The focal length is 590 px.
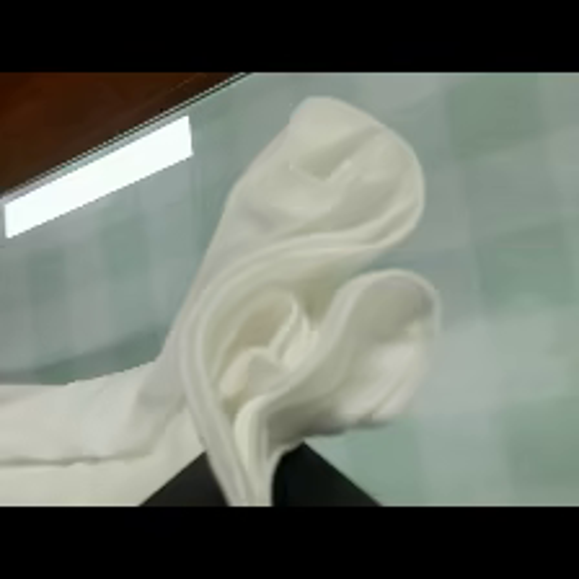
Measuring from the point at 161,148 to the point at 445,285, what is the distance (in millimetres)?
216

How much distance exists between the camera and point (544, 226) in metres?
0.273

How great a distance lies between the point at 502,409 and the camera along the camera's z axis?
277 millimetres

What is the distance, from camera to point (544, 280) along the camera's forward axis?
0.272m

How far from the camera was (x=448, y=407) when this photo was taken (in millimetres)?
289

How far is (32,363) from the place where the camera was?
17.67 inches

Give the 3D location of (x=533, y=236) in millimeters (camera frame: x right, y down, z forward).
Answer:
(131, -40, 275)

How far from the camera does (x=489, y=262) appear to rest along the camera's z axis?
285 millimetres

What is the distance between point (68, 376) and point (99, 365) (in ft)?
0.103

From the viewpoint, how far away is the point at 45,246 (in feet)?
1.483

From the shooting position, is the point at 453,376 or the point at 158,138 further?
the point at 158,138

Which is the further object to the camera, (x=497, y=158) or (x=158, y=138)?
(x=158, y=138)

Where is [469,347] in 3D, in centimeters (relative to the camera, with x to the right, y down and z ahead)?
(10.5, 1.3, 28.7)

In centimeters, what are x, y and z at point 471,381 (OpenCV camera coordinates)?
(10.6, 2.9, 28.5)

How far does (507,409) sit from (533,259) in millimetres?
71

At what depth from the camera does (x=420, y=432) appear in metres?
0.295

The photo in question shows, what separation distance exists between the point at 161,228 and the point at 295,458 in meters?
0.265

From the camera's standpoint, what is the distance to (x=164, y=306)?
388 millimetres

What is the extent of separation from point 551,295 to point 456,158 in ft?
0.267

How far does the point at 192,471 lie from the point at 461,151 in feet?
0.731

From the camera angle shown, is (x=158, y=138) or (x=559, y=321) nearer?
(x=559, y=321)
